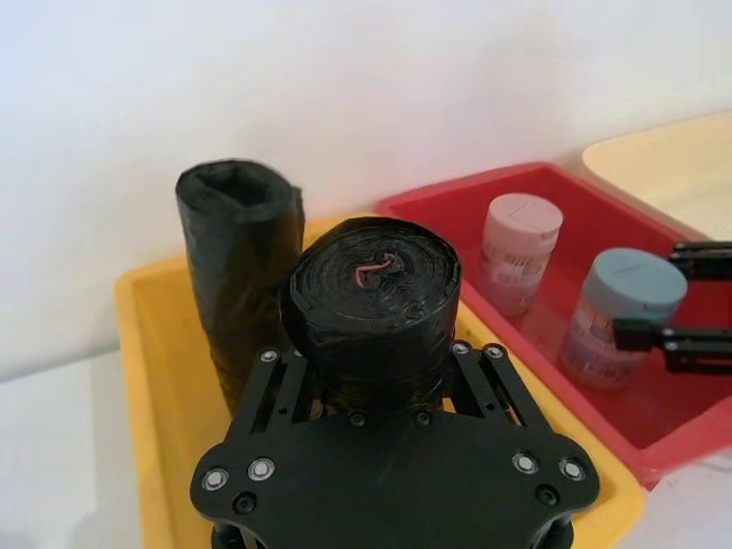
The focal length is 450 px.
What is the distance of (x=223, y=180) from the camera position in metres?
0.18

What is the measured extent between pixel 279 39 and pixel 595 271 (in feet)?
0.76

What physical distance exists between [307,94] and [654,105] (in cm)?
40.3

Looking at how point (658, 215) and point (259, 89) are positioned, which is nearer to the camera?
point (259, 89)

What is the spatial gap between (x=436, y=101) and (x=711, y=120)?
40.5 cm

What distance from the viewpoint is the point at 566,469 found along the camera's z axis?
10.3cm

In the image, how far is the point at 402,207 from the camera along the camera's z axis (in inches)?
14.04

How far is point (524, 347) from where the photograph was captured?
0.787 ft

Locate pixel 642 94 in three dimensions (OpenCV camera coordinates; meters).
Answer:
(0.284, -0.186, 0.456)

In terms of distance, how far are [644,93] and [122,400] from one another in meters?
0.54

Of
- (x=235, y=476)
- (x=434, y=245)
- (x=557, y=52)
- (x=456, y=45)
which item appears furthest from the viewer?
(x=557, y=52)

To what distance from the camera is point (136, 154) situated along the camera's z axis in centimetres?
24.9

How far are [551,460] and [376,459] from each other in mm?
41

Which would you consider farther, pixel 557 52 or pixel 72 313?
pixel 557 52

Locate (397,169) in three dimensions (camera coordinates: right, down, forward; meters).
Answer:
(0.025, -0.082, 0.347)

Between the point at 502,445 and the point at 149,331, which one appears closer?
the point at 502,445

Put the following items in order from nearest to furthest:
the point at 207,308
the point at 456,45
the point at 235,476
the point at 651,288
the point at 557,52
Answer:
the point at 235,476 → the point at 207,308 → the point at 651,288 → the point at 456,45 → the point at 557,52

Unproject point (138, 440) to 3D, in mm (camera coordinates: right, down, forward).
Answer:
(-91, 67, 181)

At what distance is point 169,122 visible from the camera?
25.0 centimetres

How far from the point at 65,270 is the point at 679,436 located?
329mm

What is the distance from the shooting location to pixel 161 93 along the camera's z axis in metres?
0.24

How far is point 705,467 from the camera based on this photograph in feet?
0.87

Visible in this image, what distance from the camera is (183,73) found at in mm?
241
